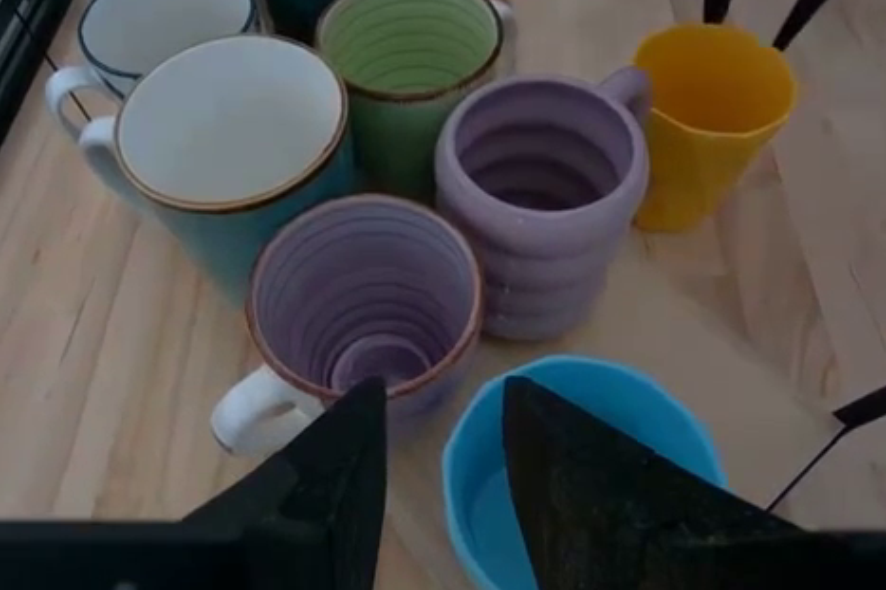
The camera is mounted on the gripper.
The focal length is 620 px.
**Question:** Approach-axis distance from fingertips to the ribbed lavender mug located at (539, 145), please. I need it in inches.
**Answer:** 7.5

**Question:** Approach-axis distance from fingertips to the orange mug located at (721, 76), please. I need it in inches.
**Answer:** 11.6

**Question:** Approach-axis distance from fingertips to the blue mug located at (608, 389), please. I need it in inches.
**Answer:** 3.7

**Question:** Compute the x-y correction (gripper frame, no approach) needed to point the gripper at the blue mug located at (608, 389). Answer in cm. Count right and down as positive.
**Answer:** 6.2, 4.5

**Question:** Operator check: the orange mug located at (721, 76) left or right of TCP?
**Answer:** right

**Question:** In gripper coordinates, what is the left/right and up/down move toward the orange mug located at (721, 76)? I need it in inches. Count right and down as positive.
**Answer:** 7.2, -2.3

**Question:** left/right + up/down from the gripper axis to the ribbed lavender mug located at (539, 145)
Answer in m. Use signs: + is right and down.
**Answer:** 0.053, -0.028

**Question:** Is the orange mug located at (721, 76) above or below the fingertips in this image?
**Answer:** above

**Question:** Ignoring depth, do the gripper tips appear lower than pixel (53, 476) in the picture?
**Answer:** no

